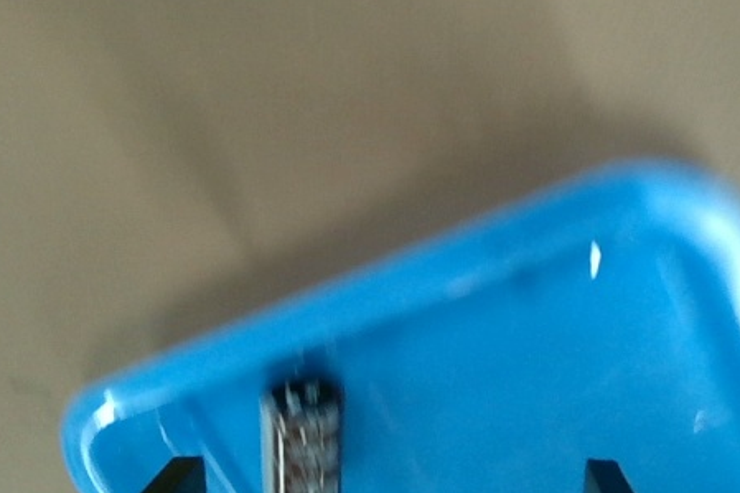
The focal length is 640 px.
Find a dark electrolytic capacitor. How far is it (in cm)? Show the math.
Pixel: (304, 447)
Edges: (261, 447), (341, 447)
Apparent size = 341 - 261 = 80 px
True size ~ 3.0 cm
Depth = focal length * true size / apparent size = 640 * 3.0 / 80 = 24.0 cm
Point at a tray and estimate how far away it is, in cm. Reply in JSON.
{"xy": [562, 380], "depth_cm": 22.4}
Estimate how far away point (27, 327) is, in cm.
27.0
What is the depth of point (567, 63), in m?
0.193
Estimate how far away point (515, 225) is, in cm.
17.9
